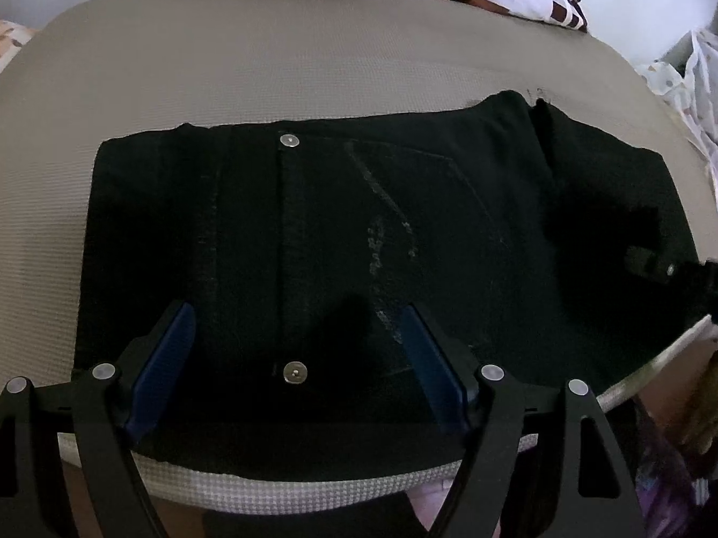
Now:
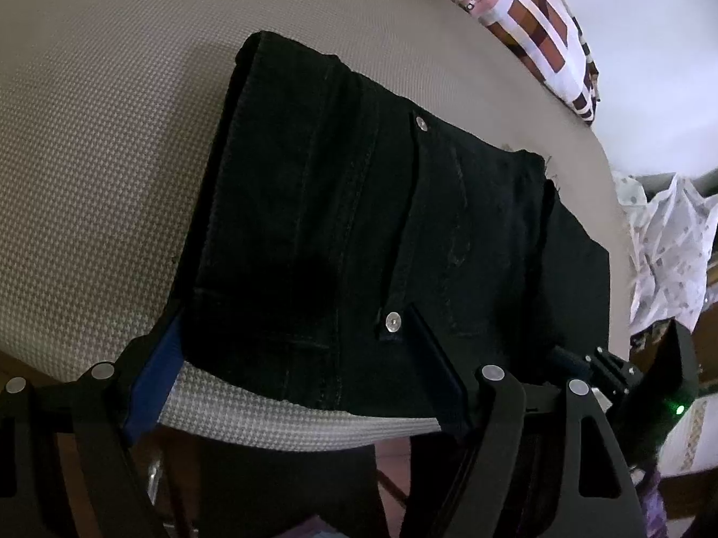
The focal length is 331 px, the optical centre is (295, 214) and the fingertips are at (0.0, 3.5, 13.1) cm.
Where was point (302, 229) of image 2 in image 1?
[165, 301]
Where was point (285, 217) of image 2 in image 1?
[145, 296]
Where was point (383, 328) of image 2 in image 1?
[283, 381]
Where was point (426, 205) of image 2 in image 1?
[312, 227]
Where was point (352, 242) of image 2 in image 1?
[226, 296]
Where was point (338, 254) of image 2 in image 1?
[208, 316]
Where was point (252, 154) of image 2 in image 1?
[103, 250]
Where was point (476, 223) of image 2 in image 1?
[418, 214]
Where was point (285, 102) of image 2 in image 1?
[122, 195]
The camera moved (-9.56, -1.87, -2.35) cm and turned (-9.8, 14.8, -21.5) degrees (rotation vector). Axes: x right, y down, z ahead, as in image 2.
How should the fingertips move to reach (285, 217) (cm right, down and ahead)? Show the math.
Match in image 1: (145, 296)
Lens distortion: too large to triangulate
Estimated depth: about 12.6 cm
Right of the camera = (x - centre x) * depth / focal length = (285 - 295) * 12.6 / 331 = -0.4 cm
Down from the camera = (y - centre y) * depth / focal length = (217 - 214) * 12.6 / 331 = 0.1 cm
Offset = (right, down, depth) - fingertips = (-0.4, 0.1, 12.6) - (0.0, 3.5, 13.1) = (-0.4, -3.4, -0.5) cm
Between the fingers? no
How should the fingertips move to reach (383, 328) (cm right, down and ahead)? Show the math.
Match in image 1: (283, 381)
Lens distortion: noticeable, but triangulation still works here
Corrected for the turn = (283, 381) rotated by (9.8, -14.8, 21.5) degrees = (149, 293)
Parallax in x = 149 - 383 = -234 px
Pixels from centre = 149 - 295 = -146 px
Depth = (focal length * move right - pixels from centre * move ahead) / parallax = (331 * (-9.56) - (-146) * (-2.35)) / (-234) = (-3164.36 - 343.1) / (-234) = -3507.46 / (-234) = 15.0 cm
Right of the camera: about 4.3 cm
Down from the camera: about 5.6 cm
Offset = (right, down, depth) - fingertips = (4.3, 5.6, 15.0) - (0.0, 3.5, 13.1) = (4.3, 2.1, 1.9) cm
Between the fingers? no
